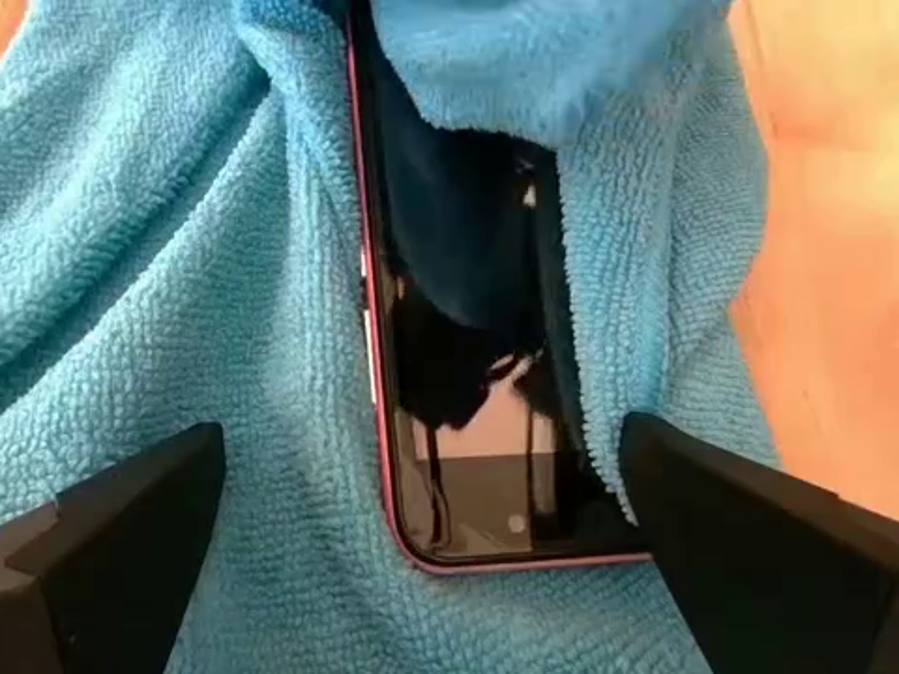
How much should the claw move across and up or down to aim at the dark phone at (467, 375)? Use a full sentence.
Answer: The planar move that aligns the end effector with the dark phone at (467, 375) is 0.8 centimetres to the right and 1.1 centimetres up.
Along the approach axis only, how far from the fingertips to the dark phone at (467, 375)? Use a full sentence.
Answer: In the pointing direction, the distance still to close between the jaws and the dark phone at (467, 375) is 0.8 centimetres.
